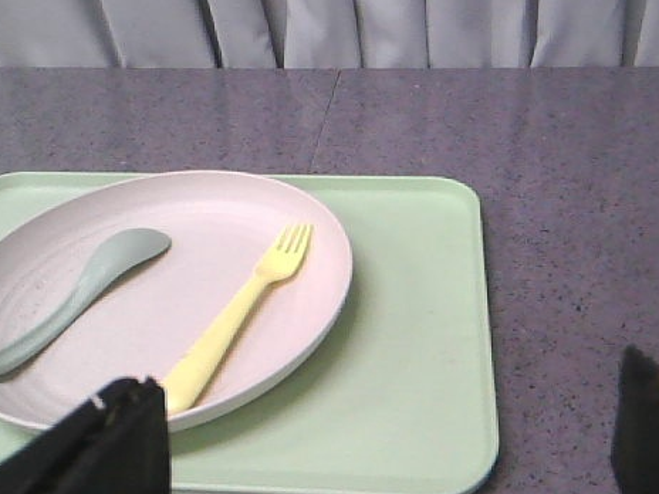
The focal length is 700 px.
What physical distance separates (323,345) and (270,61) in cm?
44.0

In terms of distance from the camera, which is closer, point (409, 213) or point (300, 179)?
point (409, 213)

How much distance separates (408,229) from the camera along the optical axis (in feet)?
1.571

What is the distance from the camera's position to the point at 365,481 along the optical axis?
1.062 ft

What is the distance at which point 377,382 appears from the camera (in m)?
0.371

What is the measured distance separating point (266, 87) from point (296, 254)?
0.988 feet

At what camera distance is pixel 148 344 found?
40.5 centimetres

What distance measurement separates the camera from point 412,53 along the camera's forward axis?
2.363 ft

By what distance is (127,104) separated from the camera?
0.684 meters

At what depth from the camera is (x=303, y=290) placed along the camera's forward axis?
1.406ft

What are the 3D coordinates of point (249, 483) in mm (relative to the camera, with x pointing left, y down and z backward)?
(36, 108, -328)

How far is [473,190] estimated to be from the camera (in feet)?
1.699

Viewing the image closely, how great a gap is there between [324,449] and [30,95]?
1.757 feet

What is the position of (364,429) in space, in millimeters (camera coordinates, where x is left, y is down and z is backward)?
(-17, 90, -348)

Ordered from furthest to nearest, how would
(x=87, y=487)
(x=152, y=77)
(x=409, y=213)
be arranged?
1. (x=152, y=77)
2. (x=409, y=213)
3. (x=87, y=487)

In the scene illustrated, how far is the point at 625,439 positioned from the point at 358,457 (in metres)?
0.239

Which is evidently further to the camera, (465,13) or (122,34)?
(122,34)

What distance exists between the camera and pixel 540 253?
45.2 centimetres

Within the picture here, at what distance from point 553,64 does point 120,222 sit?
0.462m

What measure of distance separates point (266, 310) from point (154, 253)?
0.304 feet

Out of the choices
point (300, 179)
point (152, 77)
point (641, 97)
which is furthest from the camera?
point (152, 77)

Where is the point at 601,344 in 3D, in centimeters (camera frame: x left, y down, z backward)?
(-15.1, 5.4, -38.4)

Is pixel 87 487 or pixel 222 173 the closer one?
pixel 87 487
